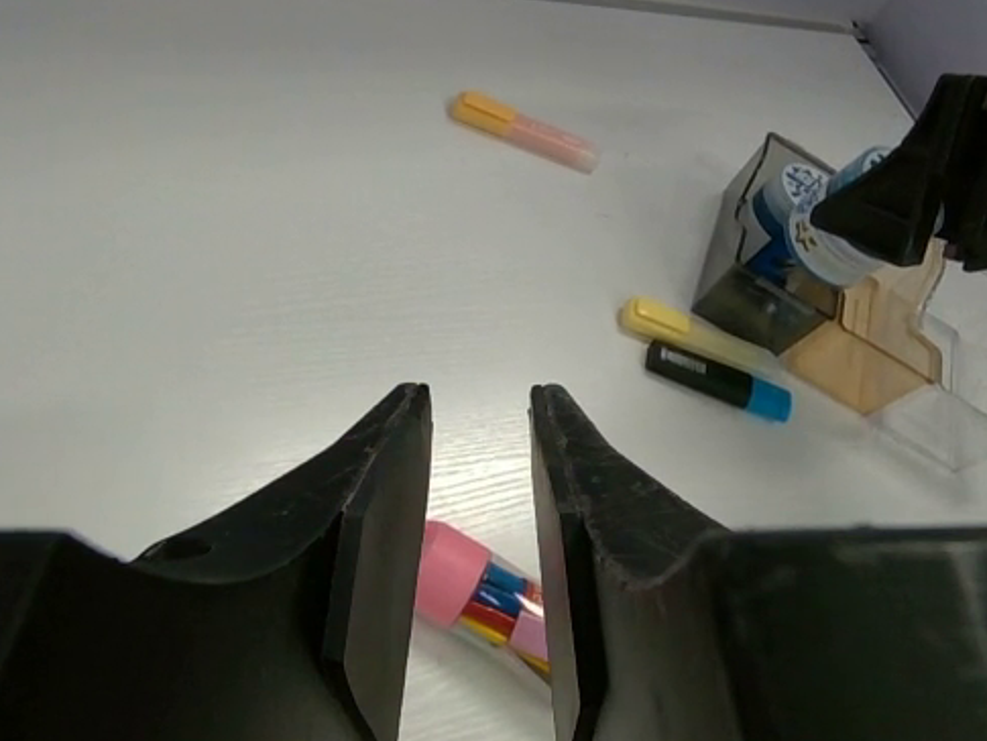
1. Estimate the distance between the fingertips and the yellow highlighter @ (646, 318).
395mm
